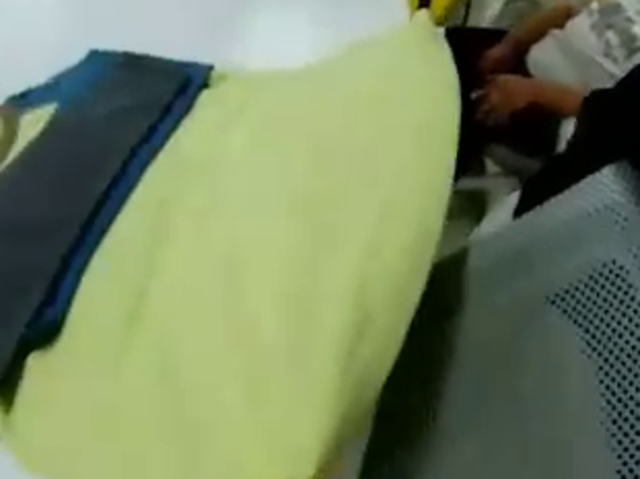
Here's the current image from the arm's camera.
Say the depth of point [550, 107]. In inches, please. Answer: ~31.7 inches.
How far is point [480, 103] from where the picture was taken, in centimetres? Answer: ~89.9 centimetres.
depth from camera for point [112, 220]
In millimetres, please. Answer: ~276 millimetres.
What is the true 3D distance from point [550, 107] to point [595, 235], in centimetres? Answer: ~77.3 centimetres.
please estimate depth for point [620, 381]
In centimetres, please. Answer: ~14.3 centimetres.
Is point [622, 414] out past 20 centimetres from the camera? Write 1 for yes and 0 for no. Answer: 0
